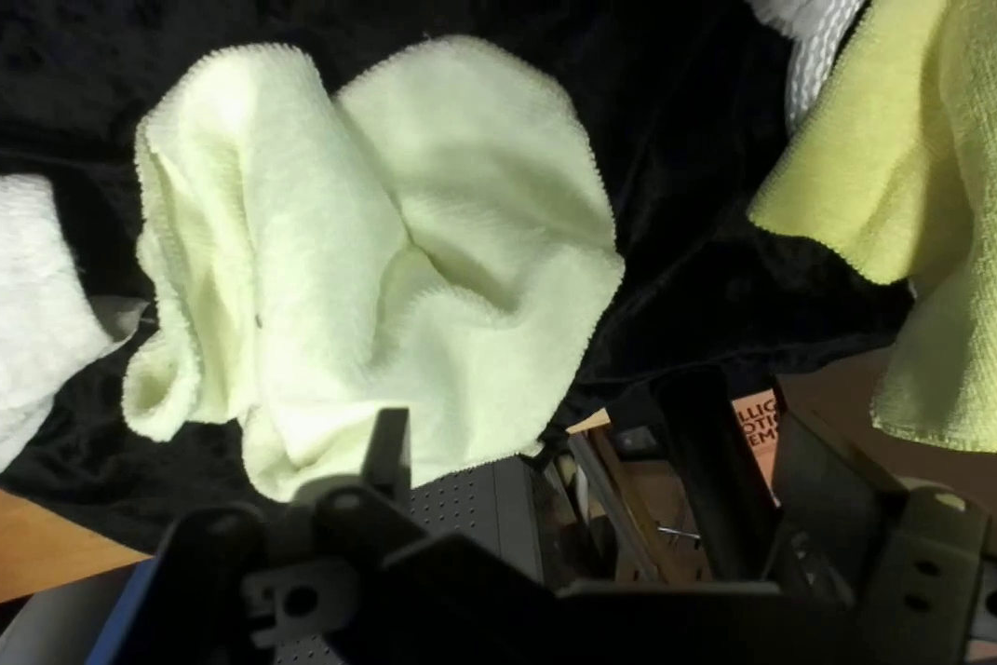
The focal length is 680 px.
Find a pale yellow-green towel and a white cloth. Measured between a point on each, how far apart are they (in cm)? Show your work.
Pale yellow-green towel: at (916, 175), depth ~ 23.2 cm
White cloth: at (383, 264), depth ~ 21.5 cm
Difference across the image ~ 18.2 cm
Depth difference = 23.2 - 21.5 = 1.7 cm
Distance = sqrt(difference across the image**2 + depth difference**2) = sqrt(18.2**2 + 1.7**2) = 18.3 cm
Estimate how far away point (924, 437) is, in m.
0.234
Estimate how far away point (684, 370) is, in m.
0.282
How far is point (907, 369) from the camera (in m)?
0.238
